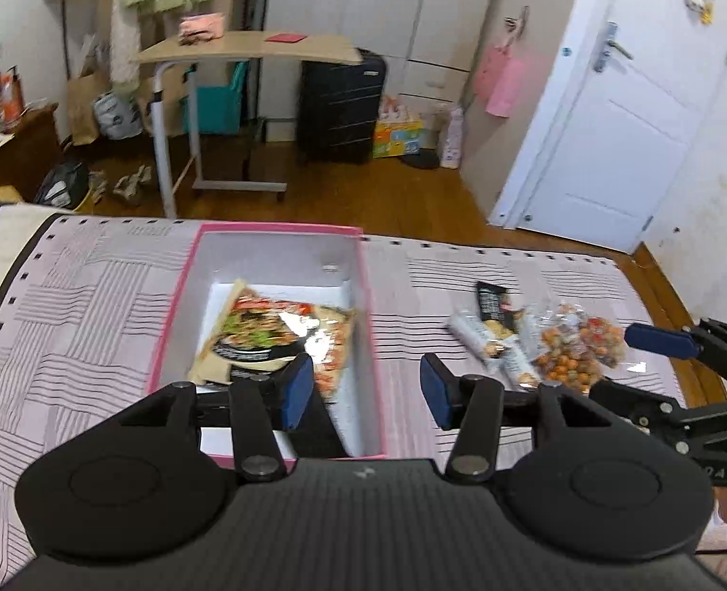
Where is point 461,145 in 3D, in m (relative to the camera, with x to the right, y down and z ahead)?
(0.521, -0.791, 1.736)

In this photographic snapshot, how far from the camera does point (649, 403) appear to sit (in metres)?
0.132

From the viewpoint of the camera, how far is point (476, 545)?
0.041 metres

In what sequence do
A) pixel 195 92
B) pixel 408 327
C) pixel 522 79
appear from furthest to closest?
1. pixel 522 79
2. pixel 195 92
3. pixel 408 327

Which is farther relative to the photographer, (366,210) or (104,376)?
(366,210)

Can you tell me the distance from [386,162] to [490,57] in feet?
2.453

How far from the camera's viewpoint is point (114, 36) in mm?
765

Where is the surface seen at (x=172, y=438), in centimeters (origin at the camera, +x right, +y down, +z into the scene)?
(-4.2, 3.2, 6.6)

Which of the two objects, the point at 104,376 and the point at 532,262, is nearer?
the point at 104,376

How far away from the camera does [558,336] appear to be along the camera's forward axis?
0.485 meters

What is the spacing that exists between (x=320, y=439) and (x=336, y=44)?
0.994 metres

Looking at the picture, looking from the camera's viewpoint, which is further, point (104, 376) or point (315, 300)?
point (315, 300)

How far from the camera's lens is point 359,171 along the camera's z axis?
1.618 metres

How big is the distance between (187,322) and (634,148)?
69.26 inches

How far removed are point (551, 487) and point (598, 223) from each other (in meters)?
1.877

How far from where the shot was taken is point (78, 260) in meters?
0.464

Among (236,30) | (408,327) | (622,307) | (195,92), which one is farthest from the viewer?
(236,30)

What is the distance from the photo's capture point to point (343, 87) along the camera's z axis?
4.331ft

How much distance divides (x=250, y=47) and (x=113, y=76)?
0.665m

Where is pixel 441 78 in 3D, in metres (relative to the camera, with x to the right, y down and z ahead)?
(0.401, -1.108, 1.565)

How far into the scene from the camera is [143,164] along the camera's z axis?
133.7 centimetres

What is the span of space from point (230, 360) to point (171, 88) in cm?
130.9

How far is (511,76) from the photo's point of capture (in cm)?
115.1
